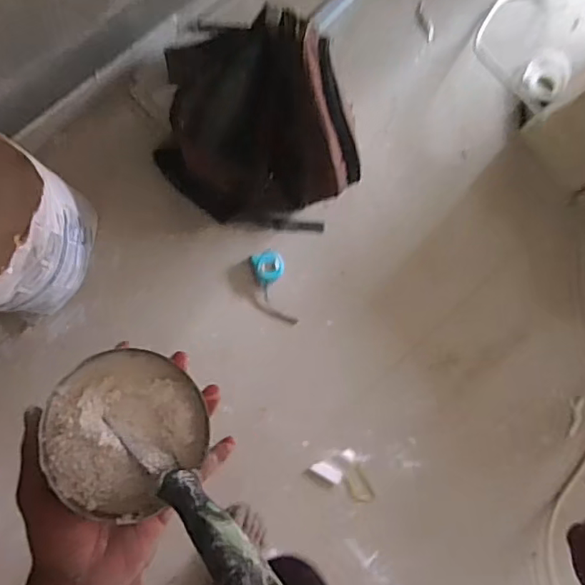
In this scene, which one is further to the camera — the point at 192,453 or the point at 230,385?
the point at 230,385

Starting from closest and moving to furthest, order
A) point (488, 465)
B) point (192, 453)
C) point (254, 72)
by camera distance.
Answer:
point (192, 453), point (254, 72), point (488, 465)

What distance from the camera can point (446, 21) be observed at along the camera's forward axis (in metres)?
1.456

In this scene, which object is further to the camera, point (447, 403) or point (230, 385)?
point (447, 403)

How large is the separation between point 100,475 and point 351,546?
1.072 meters

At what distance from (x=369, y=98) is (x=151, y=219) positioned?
24.31 inches

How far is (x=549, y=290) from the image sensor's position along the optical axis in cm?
151.9

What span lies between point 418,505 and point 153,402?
1.103m

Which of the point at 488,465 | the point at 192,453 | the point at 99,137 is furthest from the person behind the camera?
the point at 488,465

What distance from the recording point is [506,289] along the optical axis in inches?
60.74

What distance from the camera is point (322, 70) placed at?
0.970 m

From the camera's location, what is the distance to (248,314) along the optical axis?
1232 mm

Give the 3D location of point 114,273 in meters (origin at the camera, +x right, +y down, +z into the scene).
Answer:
(-0.422, -0.044, 1.288)

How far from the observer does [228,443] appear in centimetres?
42.6

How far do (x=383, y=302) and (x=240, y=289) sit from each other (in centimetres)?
34.1

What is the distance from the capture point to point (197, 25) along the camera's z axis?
1244 millimetres

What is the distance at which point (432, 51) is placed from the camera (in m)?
1.450

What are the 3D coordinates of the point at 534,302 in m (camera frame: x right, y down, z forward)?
(0.624, 0.027, 1.526)

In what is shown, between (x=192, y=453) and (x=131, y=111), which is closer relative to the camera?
(x=192, y=453)

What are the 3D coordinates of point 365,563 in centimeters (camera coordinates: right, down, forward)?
(15.8, 60.6, 128.2)

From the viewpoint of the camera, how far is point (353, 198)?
51.38 inches

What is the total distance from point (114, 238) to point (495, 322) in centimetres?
101.3

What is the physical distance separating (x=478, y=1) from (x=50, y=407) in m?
1.538
